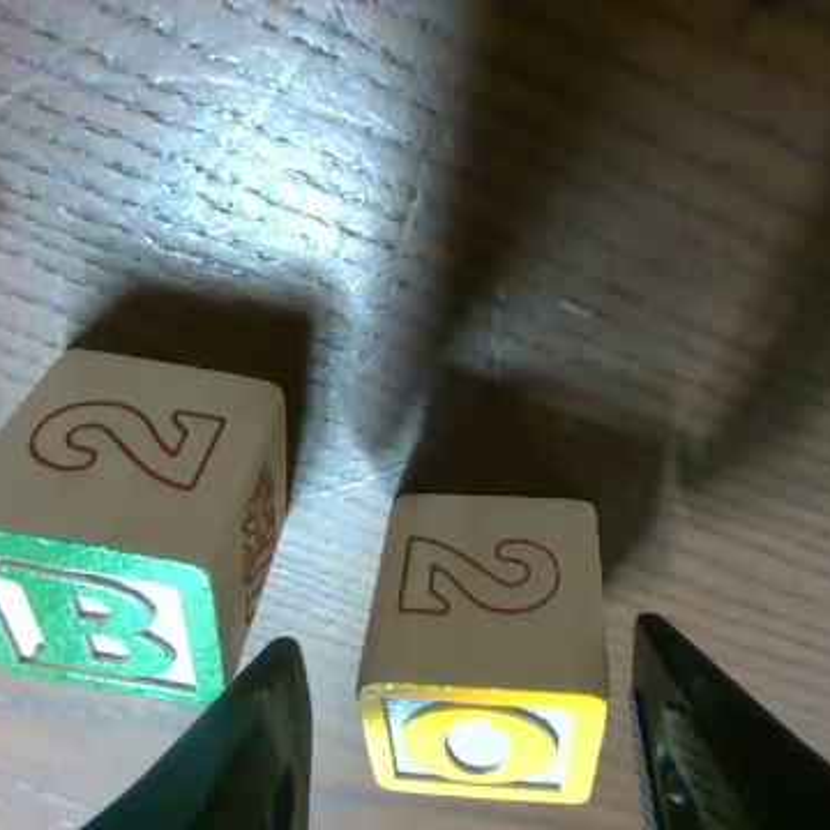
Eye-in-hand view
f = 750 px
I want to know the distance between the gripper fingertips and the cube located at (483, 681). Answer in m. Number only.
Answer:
0.014
